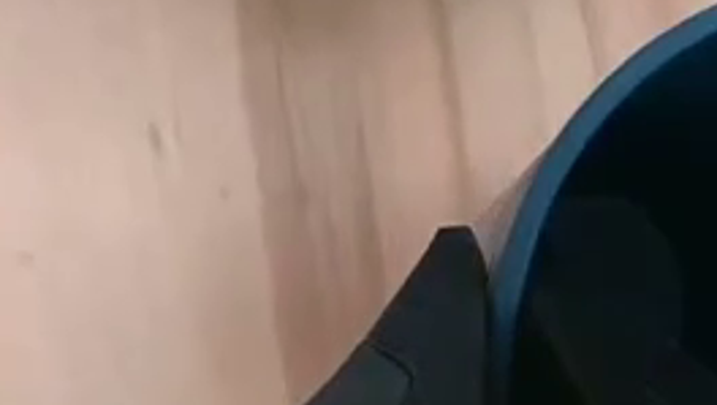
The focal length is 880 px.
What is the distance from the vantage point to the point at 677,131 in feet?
0.479

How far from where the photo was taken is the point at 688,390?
6.6 centimetres

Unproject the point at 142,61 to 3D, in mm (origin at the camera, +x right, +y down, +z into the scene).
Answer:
(-53, -35, 224)

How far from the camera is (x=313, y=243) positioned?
219mm

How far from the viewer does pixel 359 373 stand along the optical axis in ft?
0.234

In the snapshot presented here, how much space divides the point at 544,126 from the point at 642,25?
3.6cm

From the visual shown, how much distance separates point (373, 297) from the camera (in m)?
0.217

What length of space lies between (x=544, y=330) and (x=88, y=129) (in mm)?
170

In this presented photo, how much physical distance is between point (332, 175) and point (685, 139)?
0.311ft

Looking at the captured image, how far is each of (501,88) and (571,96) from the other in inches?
0.71

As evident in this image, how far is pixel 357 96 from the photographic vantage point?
22.0 centimetres

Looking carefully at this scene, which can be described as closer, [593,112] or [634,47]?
[593,112]

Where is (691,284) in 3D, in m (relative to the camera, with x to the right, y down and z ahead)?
(0.072, 0.018, 0.186)

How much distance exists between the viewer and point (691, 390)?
0.066 meters

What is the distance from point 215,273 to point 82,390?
1.67 inches

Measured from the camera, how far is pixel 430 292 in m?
0.087

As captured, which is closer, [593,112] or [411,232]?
[593,112]

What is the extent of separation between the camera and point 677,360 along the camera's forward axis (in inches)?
2.78

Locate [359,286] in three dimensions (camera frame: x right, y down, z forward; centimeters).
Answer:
(0.1, 2.1, 21.7)
